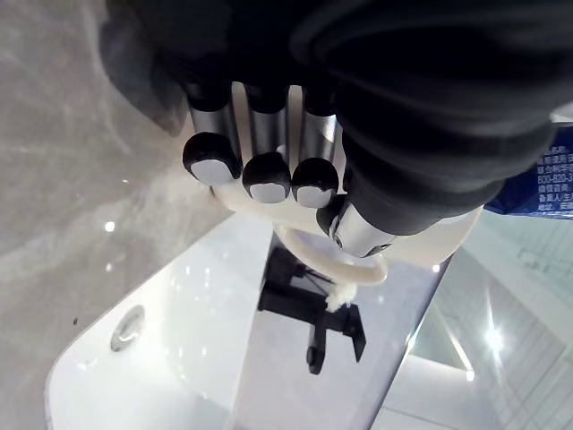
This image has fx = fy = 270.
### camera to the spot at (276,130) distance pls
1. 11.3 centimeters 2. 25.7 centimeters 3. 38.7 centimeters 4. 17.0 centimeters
1.

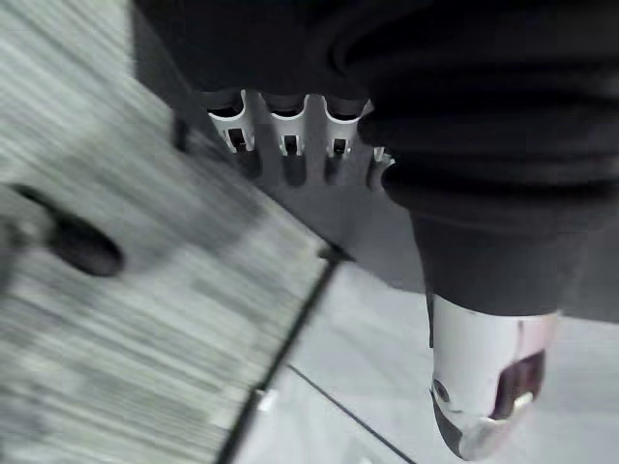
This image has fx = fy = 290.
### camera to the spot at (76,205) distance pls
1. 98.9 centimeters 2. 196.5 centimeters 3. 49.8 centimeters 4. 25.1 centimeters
3.

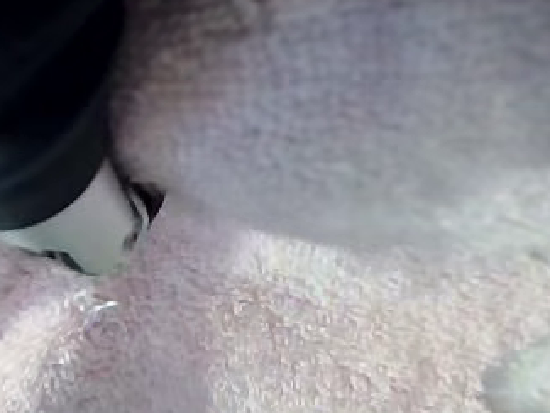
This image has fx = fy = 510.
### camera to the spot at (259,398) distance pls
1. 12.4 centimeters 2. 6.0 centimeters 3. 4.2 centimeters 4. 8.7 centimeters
1.

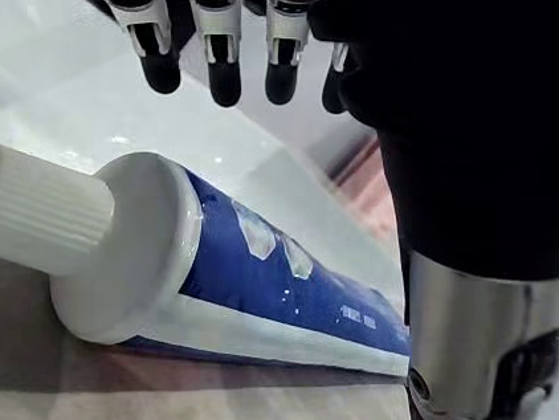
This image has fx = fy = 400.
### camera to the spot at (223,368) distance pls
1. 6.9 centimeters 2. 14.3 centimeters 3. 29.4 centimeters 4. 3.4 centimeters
2.

